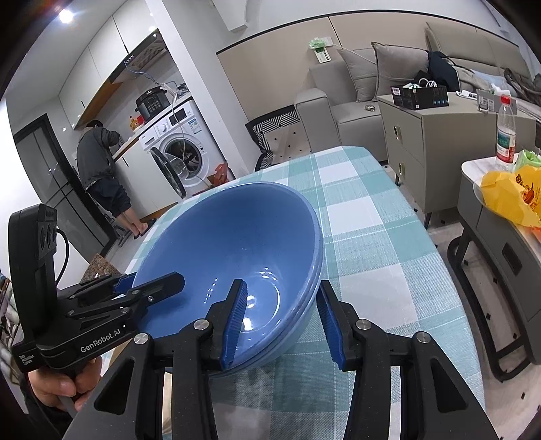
How far off is the surface at (105, 191) from whoever took this picture? (in m)
1.491 m.
What's the distance to the surface at (344, 360) from the camera position? (in m)
0.062 m.
Please determine how far apart the surface at (353, 115) and the surface at (105, 191) are. (in m)
2.249 m.
Estimate how far from the lens the surface at (165, 182) is. (in m)
1.720 m.
